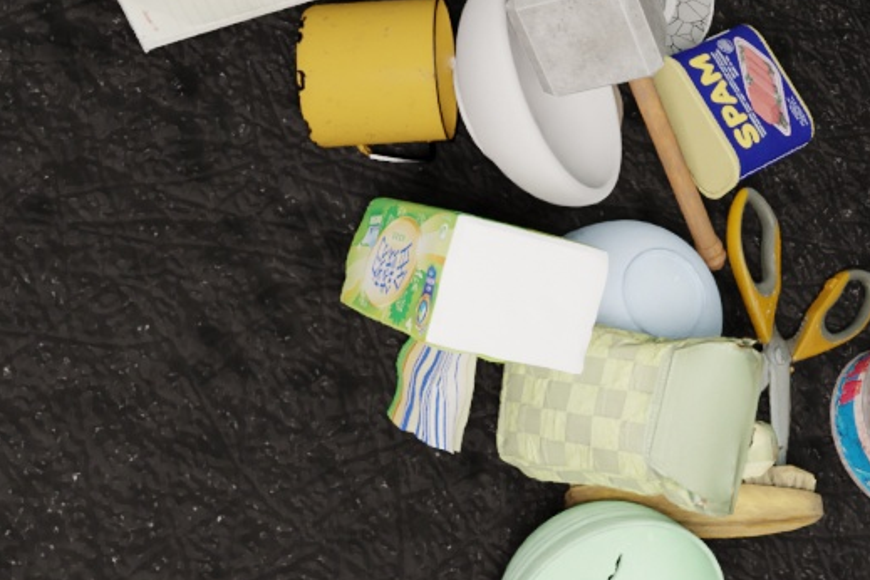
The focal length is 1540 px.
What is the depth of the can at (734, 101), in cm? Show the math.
Opposite edges: (692, 47), (764, 169)
Actual span ≈ 11.0 cm
Apparent span = sqrt((764 - 692)^2 + (169 - 47)^2) = 142 px
Depth = focal length * actual span / apparent span = 1540 * 11.0 / 142 = 119.3 cm
